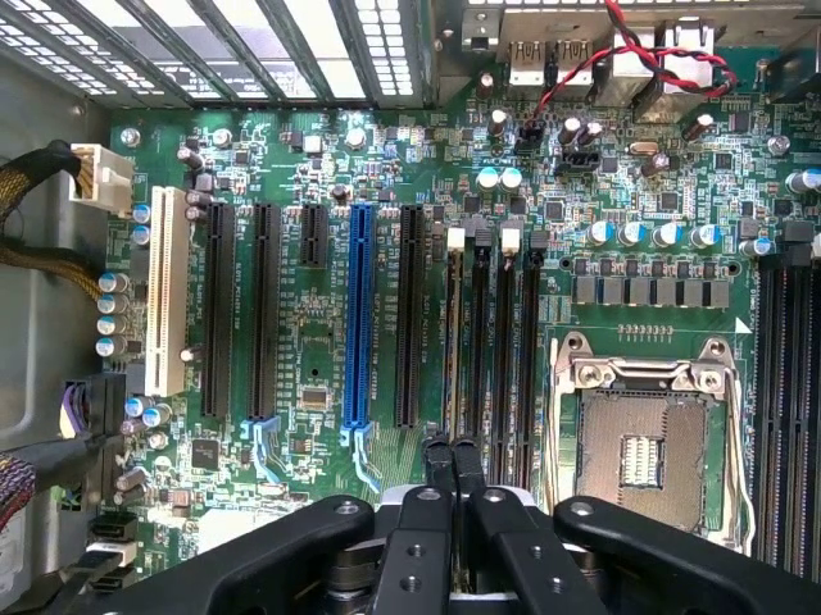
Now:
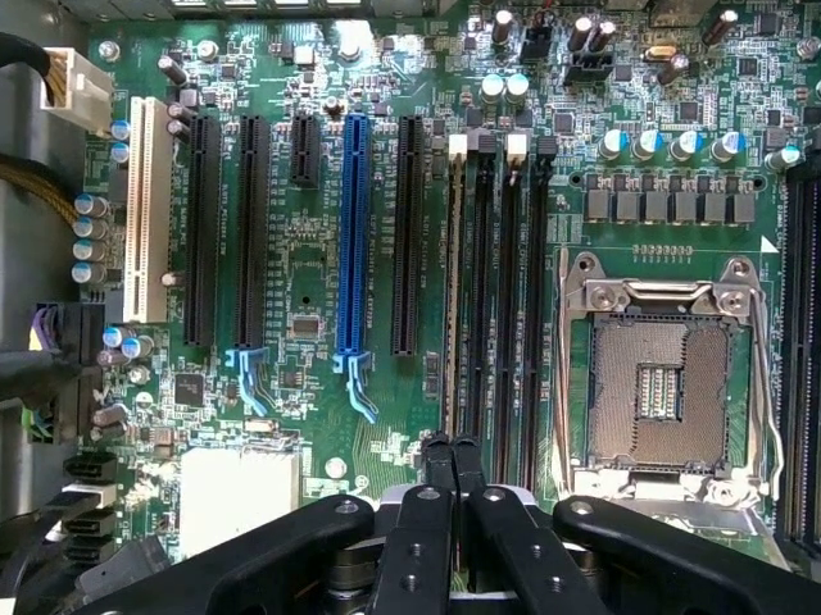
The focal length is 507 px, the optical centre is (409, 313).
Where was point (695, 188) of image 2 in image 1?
[676, 273]
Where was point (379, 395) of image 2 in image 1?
[382, 462]
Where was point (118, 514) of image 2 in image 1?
[138, 570]
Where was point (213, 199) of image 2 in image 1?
[227, 278]
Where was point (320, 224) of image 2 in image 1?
[327, 302]
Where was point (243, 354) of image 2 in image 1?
[256, 427]
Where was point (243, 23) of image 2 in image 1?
[255, 112]
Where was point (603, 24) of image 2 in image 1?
[590, 125]
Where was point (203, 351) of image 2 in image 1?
[219, 420]
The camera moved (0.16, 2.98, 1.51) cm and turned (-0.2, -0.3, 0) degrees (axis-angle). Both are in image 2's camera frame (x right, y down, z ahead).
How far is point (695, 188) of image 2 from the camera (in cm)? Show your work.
In image 1: (676, 273)
Lens distortion: small
Corrected for the turn = (676, 273) rotated by (0.2, 0.3, 0) degrees = (679, 271)
Disparity in y = 271 - 188 = 83 px
Pixels from centre = 271 - 313 = -42 px
Depth = (focal length * move down - pixels from centre * move ahead) / disparity = (507 * 2.98 - (-42) * 1.51) / 83 = (1510.86 - (-63.42)) / 83 = 1574.28 / 83 = 19.0 cm
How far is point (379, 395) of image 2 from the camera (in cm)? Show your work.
In image 1: (382, 462)
Lens distortion: small
Corrected for the turn = (382, 462) rotated by (0.2, 0.3, 0) degrees = (385, 460)
Disparity in y = 460 - 395 = 65 px
Pixels from centre = 460 - 313 = 147 px
Depth = (focal length * move down - pixels from centre * move ahead) / disparity = (507 * 2.98 - 147 * 1.51) / 65 = (1510.86 - 221.97) / 65 = 1288.89 / 65 = 19.8 cm
